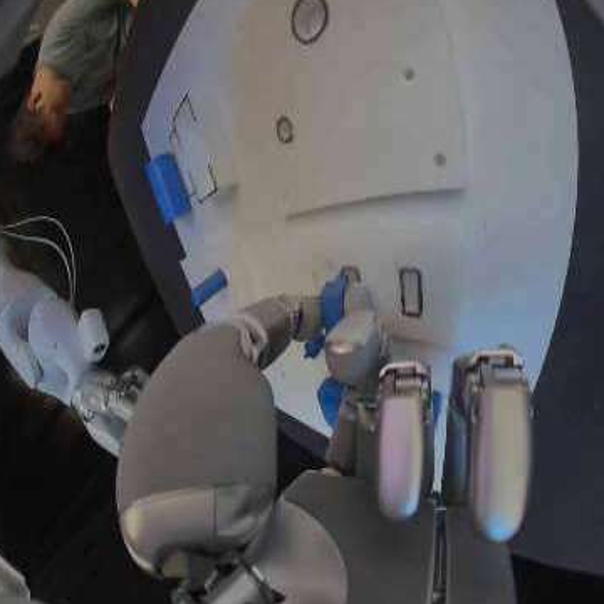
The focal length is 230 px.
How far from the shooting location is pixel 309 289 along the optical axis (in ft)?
0.557

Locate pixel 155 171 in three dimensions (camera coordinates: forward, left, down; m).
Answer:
(0.204, 0.156, -0.115)

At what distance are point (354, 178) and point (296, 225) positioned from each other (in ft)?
0.184

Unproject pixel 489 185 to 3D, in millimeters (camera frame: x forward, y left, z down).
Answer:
(75, -80, -44)

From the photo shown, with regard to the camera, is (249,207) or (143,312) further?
(143,312)

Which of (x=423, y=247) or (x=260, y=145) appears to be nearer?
(x=423, y=247)

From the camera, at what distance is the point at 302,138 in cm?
11.8

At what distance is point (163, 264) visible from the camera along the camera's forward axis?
0.422 metres

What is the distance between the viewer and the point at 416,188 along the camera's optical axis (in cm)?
9.2

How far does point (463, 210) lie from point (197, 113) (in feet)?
0.601

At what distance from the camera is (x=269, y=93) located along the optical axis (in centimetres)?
11.7

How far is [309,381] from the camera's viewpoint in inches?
9.74

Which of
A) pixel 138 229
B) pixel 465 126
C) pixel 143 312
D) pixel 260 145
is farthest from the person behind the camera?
pixel 143 312

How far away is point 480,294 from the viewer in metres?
0.095

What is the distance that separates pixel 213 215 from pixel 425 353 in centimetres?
21.0

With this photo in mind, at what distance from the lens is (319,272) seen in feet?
0.513

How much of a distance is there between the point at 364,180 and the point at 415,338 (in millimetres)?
78

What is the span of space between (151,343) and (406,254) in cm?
96.3

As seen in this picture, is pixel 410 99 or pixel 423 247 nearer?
pixel 410 99

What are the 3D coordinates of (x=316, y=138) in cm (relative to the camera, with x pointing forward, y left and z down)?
(11.3, -0.7, -7.1)

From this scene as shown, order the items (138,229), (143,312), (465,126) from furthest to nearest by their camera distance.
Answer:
(143,312), (138,229), (465,126)

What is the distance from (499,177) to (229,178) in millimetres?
174

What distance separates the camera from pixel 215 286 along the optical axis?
0.226 meters
